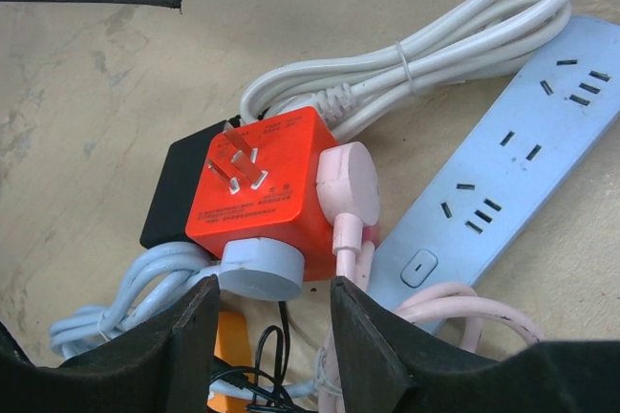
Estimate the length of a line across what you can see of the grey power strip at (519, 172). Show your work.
Actual size: about 4.3 cm
Opposite edges: (472, 132), (548, 196)
Size in the image = sqrt((548 - 472)^2 + (196 - 132)^2) = 99 px
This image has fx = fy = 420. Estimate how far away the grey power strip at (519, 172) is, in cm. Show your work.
Distance = focal length * actual size / size in the image = 420 * 4.3 / 99 = 18.2 cm
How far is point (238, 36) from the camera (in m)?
0.32
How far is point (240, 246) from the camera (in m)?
0.17
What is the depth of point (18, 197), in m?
0.41
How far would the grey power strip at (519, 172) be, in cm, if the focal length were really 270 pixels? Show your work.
Distance = focal length * actual size / size in the image = 270 * 4.3 / 99 = 11.7 cm
